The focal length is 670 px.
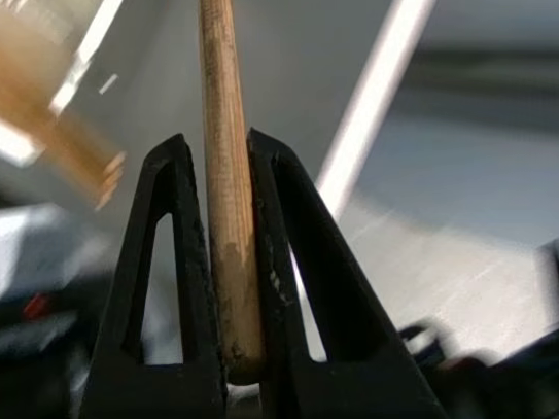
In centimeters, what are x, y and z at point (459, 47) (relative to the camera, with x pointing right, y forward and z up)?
(20.3, 81.6, 18.8)

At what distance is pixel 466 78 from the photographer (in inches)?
33.74

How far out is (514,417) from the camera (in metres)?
0.57

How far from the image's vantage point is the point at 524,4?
26.95 inches

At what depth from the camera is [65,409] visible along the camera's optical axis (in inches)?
31.54

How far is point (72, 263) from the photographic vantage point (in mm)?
804

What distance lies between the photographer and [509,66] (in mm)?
815

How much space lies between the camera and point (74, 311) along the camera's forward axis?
0.81 metres

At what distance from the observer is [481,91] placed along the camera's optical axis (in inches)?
33.26

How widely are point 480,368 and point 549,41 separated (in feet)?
1.15

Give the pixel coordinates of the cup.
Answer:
(45, 8)

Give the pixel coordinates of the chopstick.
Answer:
(220, 71)

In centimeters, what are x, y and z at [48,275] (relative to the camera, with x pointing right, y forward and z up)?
(-28.7, 79.5, -8.2)
